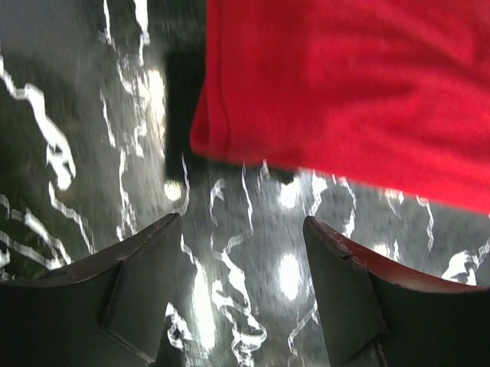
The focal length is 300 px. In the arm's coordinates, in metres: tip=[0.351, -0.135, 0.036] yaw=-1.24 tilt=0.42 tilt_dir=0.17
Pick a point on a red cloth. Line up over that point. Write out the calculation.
Red cloth: at (364, 91)
Spot straight below the gripper: (239, 200)
Gap right in the picture ≈ 0.057 m
Gap up in the picture ≈ 0.063 m
Picture right, in the arm's axes = (cos(yaw), sin(yaw)) = (cos(-1.24), sin(-1.24)) = (0.325, -0.946)
Picture up, in the arm's axes = (-sin(yaw), cos(yaw)) = (0.946, 0.325)
Move = gap right × picture right + gap up × picture up = 0.057 × (0.325, -0.946) + 0.063 × (0.946, 0.325) = (0.078, -0.033) m
New position = tip + move = (0.351, -0.135) + (0.078, -0.033) = (0.429, -0.168) m
Distance to move = √(0.078² + (-0.033)²) = 0.085 m
Lined up to begin with (within 0.02 m)? 0.085 ≥ 0.02, so no
